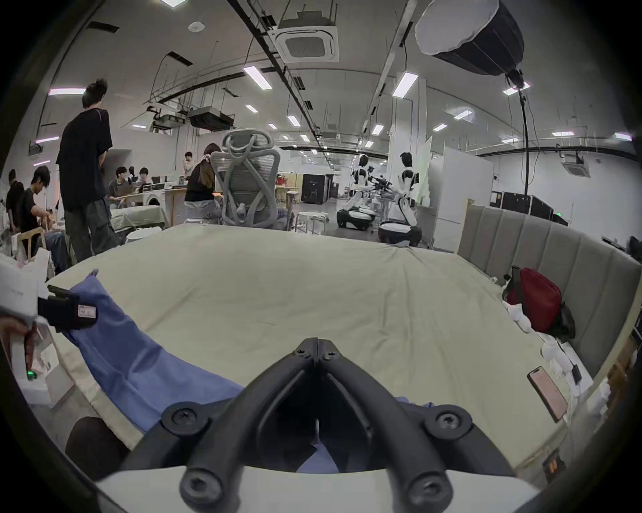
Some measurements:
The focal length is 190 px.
- What's the camera depth reading for the spot at (157,210)? In feet, please.
- It's roughly 5.1 feet from the lens.
- What's the camera depth reading for the spot at (202,275)? In feet, please.
- It's roughly 1.7 feet from the lens.
- What's the camera depth reading for the spot at (229,347)? In feet, please.
- It's roughly 1.0 feet from the lens.
- What's the camera depth reading for the spot at (400,173)? In feet, please.
- It's roughly 8.8 feet from the lens.
- What's the camera depth reading for the spot at (199,113)? In feet, please.
- It's roughly 13.6 feet from the lens.
- What's the camera depth reading for the spot at (430,189)? In feet, please.
- It's roughly 10.0 feet from the lens.
- Report the depth value at the spot at (416,208). In feet, please.
- Roughly 9.9 feet from the viewpoint.
